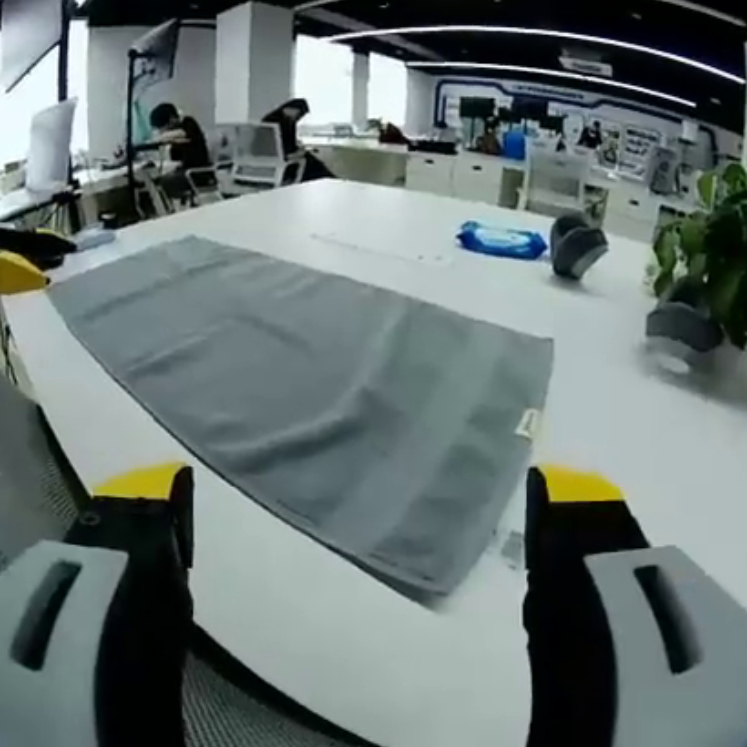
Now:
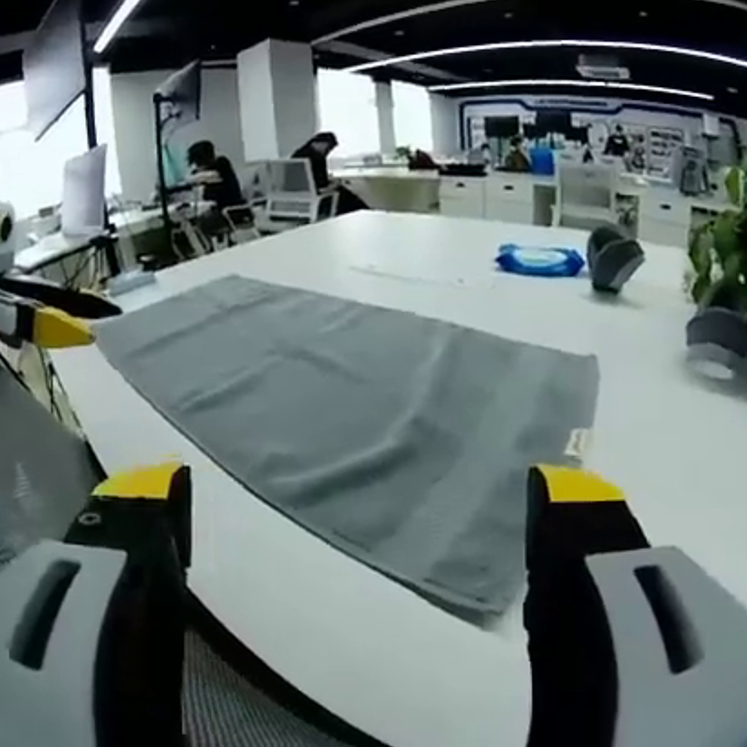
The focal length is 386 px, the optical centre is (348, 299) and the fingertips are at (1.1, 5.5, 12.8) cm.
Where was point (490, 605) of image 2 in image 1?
[437, 585]
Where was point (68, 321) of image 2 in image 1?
[23, 265]
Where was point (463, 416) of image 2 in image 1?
[414, 391]
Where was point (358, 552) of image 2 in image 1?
[302, 524]
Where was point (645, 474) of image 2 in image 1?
[604, 460]
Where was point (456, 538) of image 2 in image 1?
[403, 514]
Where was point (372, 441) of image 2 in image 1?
[320, 412]
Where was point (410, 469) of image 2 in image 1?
[357, 441]
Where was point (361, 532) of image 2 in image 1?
[306, 504]
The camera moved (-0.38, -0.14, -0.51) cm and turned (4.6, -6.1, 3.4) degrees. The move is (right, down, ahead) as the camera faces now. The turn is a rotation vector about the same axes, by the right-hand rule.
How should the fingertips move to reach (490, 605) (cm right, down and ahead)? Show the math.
Same point in image 1: (437, 585)
Lens distortion: too large to triangulate
Estimated depth ≈ 16.1 cm
Right of the camera ≈ 8.3 cm
Down from the camera ≈ 18.0 cm
Offset = (right, down, depth) − fingertips = (8.3, 18.0, 16.1) − (1.1, 5.5, 12.8) = (7.2, 12.5, 3.3) cm
If I closed now, would that point be between the fingertips? no
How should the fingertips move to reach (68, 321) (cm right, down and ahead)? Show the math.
Same point in image 1: (23, 265)
Lens distortion: too large to triangulate
Estimated depth ≈ 24.0 cm
Right of the camera ≈ -21.6 cm
Down from the camera ≈ 1.7 cm
Offset = (right, down, depth) − fingertips = (-21.6, 1.7, 24.0) − (1.1, 5.5, 12.8) = (-22.7, -3.8, 11.2) cm
If I closed now, would that point be between the fingertips? no
